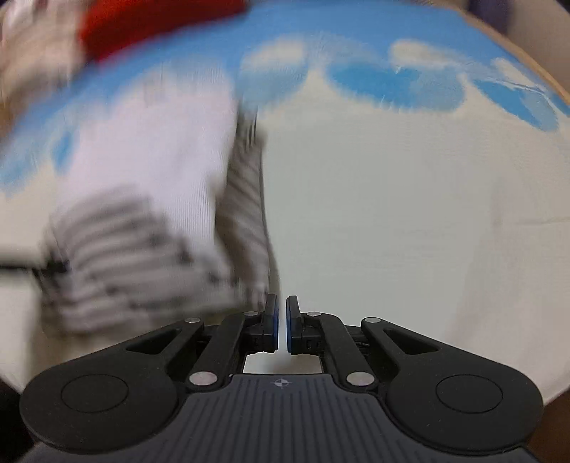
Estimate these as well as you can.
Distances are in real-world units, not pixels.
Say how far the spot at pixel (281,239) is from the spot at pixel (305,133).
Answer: Around 148 millimeters.
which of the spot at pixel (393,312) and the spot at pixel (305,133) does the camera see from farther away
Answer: The spot at pixel (305,133).
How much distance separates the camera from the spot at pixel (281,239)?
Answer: Around 239 millimeters.
